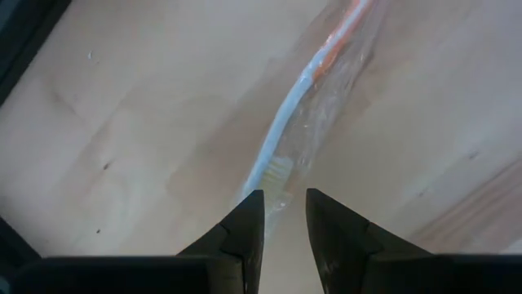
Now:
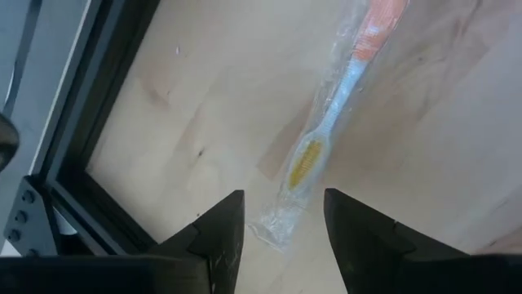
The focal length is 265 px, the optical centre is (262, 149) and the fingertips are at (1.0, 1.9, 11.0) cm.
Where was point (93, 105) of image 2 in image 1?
out of view
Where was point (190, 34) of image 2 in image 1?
[105, 41]
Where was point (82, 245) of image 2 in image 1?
out of view
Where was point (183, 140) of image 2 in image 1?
[88, 151]
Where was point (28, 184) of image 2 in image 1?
out of view
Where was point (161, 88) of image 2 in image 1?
[67, 93]
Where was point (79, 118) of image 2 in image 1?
out of view
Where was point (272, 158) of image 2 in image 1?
[181, 178]
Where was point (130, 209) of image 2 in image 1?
[16, 223]
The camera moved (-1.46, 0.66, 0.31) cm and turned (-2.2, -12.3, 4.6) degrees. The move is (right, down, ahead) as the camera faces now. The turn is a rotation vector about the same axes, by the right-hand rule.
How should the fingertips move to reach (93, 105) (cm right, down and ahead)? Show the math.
Match in image 1: out of view, so can't triangulate
Depth by eye: about 15.2 cm
Right of the camera = (x - centre x) * depth / focal length = (93 - 262) * 15.2 / 265 = -9.7 cm
Down from the camera = (y - centre y) * depth / focal length = (105 - 149) * 15.2 / 265 = -2.5 cm
Offset = (right, down, depth) - fingertips = (-9.7, -2.5, 15.2) - (1.0, 1.9, 11.0) = (-10.7, -4.4, 4.2) cm
If I closed now, would that point be between the fingertips? no
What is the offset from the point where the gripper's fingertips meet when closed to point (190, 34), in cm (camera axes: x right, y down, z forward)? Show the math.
Match in image 1: (105, 41)
Lens distortion: small
With the camera's turn undone = (105, 41) rotated by (2.2, 12.3, -4.6) degrees = (165, 50)
Shift in x = 165 - 190 = -25 px
Pixels from centre = 165 - 262 = -97 px
Depth = (focal length * move right - pixels from centre * move ahead) / shift = (265 * (-1.46) - (-97) * 0.31) / (-25) = (-386.9 - (-30.07)) / (-25) = -356.83 / (-25) = 14.3 cm
Right of the camera = (x - centre x) * depth / focal length = (190 - 262) * 14.3 / 265 = -3.9 cm
Down from the camera = (y - centre y) * depth / focal length = (34 - 149) * 14.3 / 265 = -6.2 cm
Offset = (right, down, depth) - fingertips = (-3.9, -6.2, 14.3) - (1.0, 1.9, 11.0) = (-4.9, -8.1, 3.3) cm
If I closed now, would that point be between the fingertips? no
